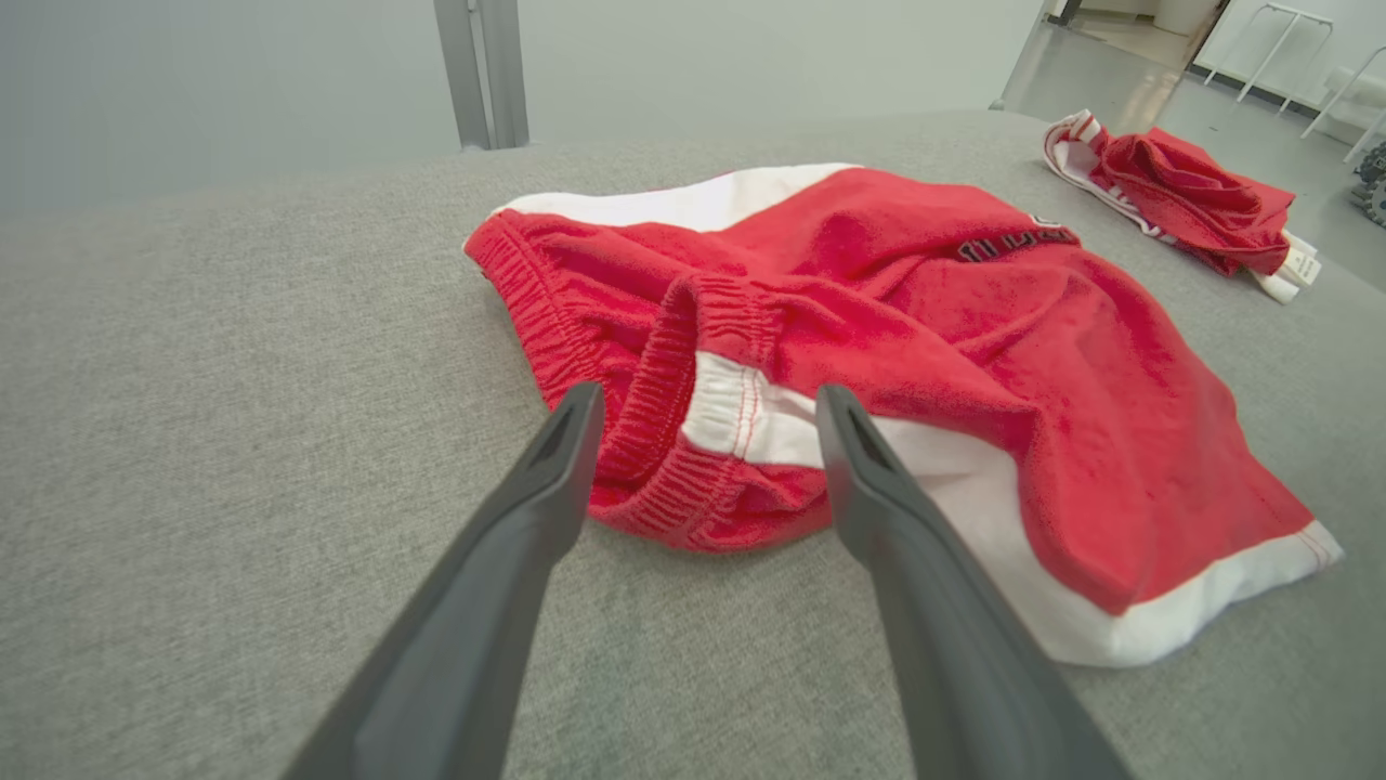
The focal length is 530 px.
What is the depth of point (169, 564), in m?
0.130
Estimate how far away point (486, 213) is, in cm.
26.4
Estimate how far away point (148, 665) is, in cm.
11.4
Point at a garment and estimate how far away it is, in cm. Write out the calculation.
Pixel: (1200, 207)
Opposite edges: (1163, 239), (1205, 154)
Size in the image = sqrt((1205 - 1163)^2 + (239 - 154)^2) = 95 px
True size: about 6.2 cm
Distance from the camera = focal length * true size / size in the image = 530 * 6.2 / 95 = 34.6 cm
